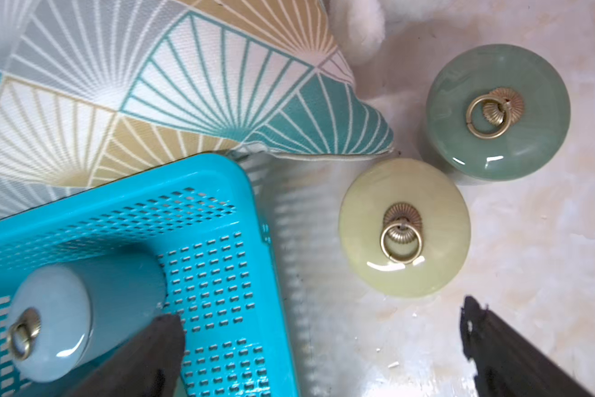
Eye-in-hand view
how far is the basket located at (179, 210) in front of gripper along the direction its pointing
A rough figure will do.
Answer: around 15 centimetres
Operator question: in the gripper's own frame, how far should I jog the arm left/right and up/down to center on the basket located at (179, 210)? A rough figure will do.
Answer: left: 12 centimetres / down: 6 centimetres
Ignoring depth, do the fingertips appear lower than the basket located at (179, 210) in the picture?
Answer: yes
